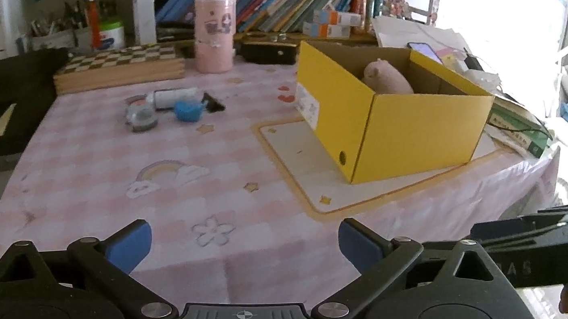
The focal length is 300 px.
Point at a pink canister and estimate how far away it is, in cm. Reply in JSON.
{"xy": [214, 13], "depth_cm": 56.9}
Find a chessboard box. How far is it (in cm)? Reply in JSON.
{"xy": [135, 64], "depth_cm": 56.6}
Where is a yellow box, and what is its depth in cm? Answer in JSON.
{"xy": [378, 137], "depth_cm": 30.8}
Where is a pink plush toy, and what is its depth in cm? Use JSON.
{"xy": [382, 77], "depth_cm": 44.8}
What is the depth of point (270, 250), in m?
0.269
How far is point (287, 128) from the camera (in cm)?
44.7
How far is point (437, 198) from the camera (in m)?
0.328
